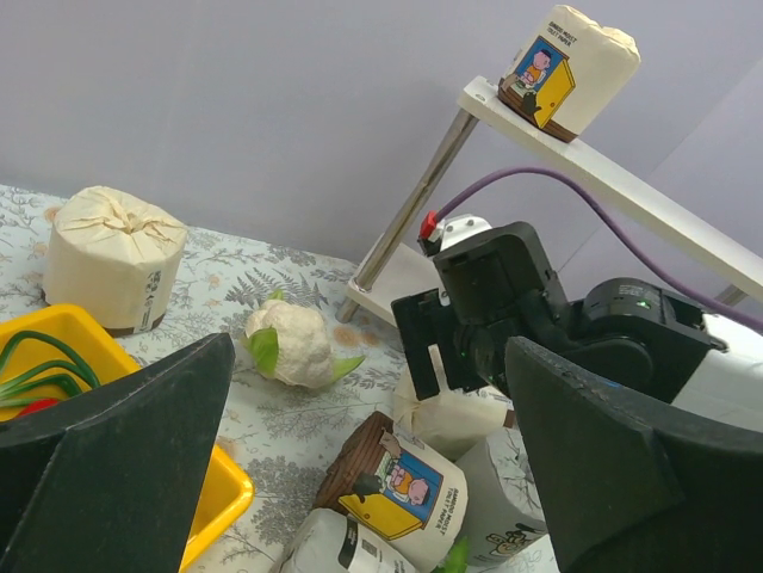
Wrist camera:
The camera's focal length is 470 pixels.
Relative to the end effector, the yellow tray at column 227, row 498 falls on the left.
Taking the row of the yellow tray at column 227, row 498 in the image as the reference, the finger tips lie above it.
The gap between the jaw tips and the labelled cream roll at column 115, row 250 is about 36.4 centimetres.
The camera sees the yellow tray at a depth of 37.6 centimetres.
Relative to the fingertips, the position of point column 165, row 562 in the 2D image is lower.
